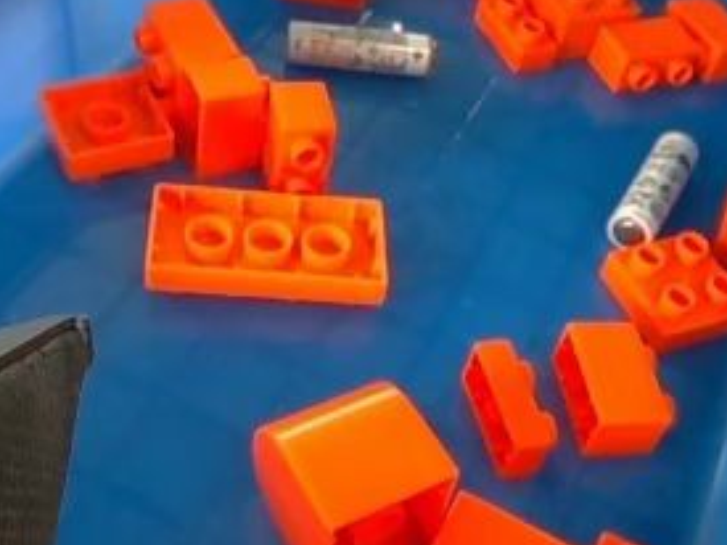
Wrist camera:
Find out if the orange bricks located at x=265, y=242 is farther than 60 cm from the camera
nope
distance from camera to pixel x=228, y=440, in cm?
around 23.6 cm
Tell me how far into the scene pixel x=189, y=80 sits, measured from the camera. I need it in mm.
around 270 mm
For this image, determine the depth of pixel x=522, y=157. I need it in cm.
around 31.1 cm
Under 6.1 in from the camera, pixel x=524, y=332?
nope
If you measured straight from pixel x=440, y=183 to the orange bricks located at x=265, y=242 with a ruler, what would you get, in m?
around 0.059 m
